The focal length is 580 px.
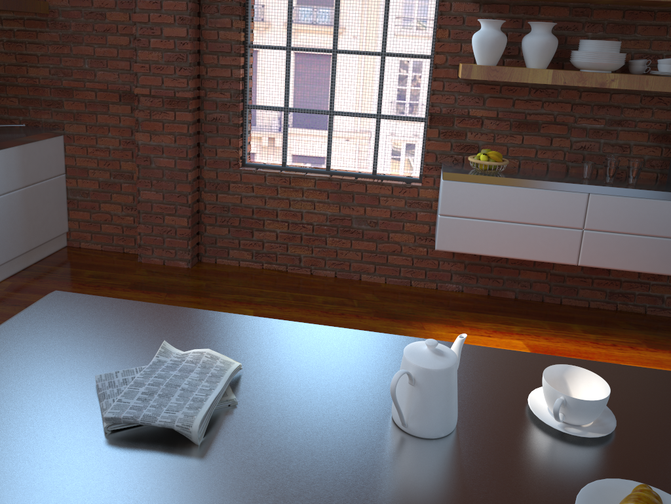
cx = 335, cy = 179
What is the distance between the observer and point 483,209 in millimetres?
3329

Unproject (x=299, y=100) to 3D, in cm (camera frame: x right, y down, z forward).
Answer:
(-46, -99, 722)

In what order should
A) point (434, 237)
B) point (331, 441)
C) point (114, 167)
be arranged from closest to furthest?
point (331, 441)
point (434, 237)
point (114, 167)

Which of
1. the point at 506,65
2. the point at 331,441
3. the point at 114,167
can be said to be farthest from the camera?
the point at 114,167

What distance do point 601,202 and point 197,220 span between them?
2.56 metres

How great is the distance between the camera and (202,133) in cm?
388

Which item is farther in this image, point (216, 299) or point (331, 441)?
point (216, 299)

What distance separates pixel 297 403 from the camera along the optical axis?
42.0 inches

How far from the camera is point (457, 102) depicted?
3556mm

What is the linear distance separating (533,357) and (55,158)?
11.9 ft

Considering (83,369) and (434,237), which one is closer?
(83,369)

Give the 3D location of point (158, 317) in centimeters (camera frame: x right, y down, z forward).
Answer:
(-42, 32, 135)

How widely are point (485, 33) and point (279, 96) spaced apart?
170 inches

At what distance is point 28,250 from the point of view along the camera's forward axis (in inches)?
149

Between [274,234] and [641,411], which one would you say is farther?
[274,234]

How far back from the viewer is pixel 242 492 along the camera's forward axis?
2.79 feet

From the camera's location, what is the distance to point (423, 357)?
0.99 meters

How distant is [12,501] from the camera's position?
0.81 meters

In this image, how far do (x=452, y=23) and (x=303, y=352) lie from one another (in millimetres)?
2685

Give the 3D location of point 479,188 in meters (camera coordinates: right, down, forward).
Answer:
(0.83, 0.05, 3.31)

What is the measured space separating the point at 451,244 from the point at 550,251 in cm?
56

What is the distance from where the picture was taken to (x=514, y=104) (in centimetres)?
350

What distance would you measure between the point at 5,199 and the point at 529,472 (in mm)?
3505
